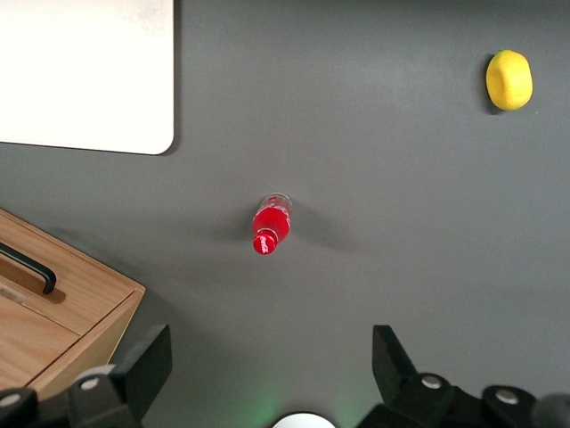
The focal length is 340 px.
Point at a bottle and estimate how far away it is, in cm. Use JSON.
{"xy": [272, 218], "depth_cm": 45.3}
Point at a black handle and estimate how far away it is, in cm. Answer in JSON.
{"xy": [9, 251], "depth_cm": 48.4}
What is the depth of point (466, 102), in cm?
53.8
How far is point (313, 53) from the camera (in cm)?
52.7
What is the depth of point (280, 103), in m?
0.55
